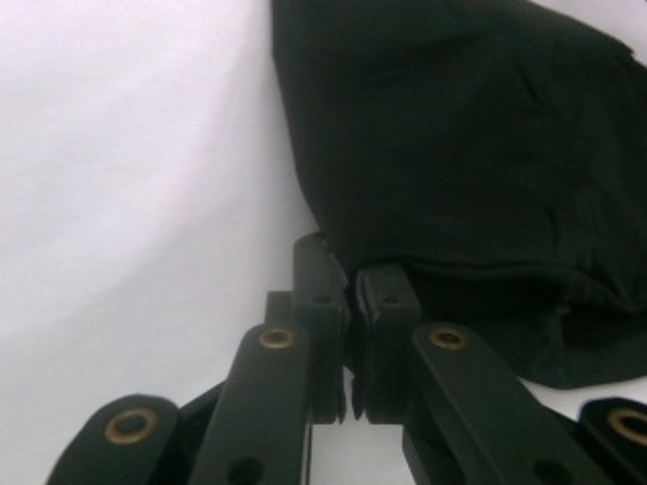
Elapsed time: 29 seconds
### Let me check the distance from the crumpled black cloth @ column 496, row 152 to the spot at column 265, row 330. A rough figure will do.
7 inches

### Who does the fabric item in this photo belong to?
Can't tell from the photo.

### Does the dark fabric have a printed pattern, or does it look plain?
It looks plain.

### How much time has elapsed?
29 seconds

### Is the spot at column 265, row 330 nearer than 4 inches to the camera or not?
yep

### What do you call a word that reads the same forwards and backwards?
It's called a palindrome.

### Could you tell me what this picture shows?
A dark robot gripper is closed at the edge of a piece of black cloth lying on a white surface.

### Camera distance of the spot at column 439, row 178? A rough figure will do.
7 inches

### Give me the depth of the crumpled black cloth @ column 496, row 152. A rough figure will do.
8 inches

